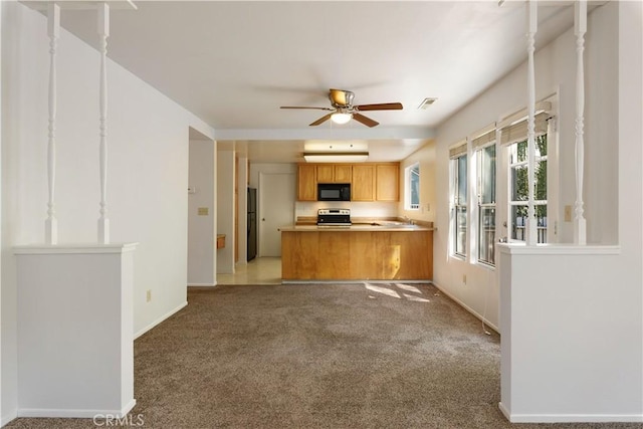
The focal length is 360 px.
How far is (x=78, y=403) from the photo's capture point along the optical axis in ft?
6.49

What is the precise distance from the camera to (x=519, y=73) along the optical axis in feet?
9.75

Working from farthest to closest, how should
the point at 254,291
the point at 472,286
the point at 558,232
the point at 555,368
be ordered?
the point at 254,291
the point at 472,286
the point at 558,232
the point at 555,368

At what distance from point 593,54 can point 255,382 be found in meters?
2.87

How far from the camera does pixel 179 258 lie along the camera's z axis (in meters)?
4.17

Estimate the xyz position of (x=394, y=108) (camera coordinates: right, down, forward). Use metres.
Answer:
(0.68, -1.00, 3.38)

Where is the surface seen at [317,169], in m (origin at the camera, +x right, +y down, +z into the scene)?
(-0.08, -0.98, 7.82)

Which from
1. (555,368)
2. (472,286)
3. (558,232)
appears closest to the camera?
(555,368)

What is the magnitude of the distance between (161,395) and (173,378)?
225 mm

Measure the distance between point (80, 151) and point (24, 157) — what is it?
499 mm

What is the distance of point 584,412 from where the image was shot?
193cm

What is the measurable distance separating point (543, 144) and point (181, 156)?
11.9 ft

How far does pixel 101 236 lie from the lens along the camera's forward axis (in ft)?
6.70

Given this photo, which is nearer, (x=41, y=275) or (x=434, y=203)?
(x=41, y=275)

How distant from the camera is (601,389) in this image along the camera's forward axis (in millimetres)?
1932

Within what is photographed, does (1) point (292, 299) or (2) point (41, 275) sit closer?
(2) point (41, 275)

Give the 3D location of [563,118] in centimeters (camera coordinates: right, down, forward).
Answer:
(164, -65, 244)

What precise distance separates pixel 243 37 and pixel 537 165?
2462 millimetres

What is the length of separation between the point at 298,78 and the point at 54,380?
110 inches

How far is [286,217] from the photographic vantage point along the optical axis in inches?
328

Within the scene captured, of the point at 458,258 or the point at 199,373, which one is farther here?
the point at 458,258

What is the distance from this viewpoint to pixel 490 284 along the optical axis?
11.5 ft

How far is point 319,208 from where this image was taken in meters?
8.22
